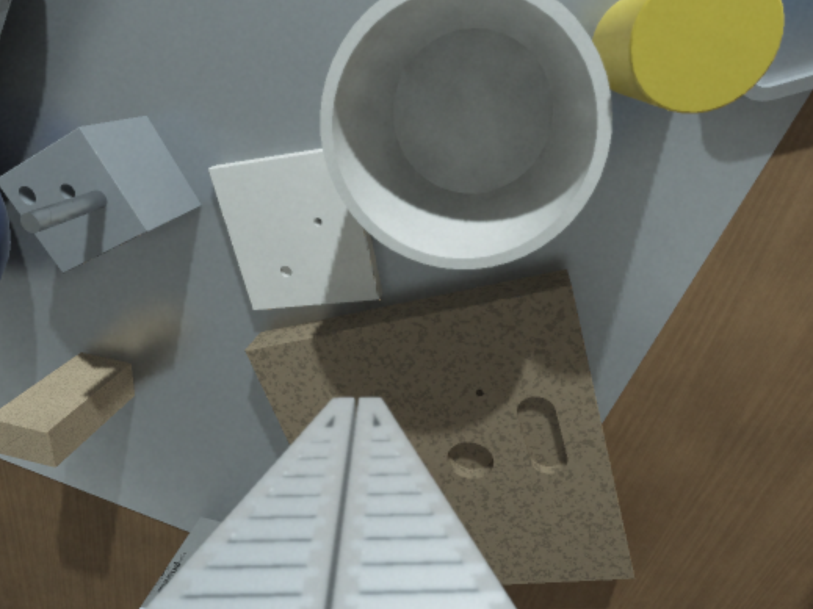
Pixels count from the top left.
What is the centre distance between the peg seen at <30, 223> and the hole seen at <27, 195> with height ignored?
roughly 4.1 centimeters
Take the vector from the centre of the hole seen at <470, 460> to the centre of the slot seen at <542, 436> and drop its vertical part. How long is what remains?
roughly 4.8 centimeters
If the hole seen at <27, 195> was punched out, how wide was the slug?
roughly 1.0 centimeters
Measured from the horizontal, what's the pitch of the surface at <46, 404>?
roughly 90°
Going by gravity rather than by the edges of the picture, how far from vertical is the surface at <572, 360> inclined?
roughly 90°
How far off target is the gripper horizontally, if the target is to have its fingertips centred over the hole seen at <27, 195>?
roughly 21.4 centimeters
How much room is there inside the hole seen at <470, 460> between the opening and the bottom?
roughly 0.8 centimeters
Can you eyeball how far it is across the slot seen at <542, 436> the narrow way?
roughly 2.2 centimeters
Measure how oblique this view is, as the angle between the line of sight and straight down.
roughly 29°
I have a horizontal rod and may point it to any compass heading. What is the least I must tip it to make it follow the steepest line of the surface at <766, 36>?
roughly 0°
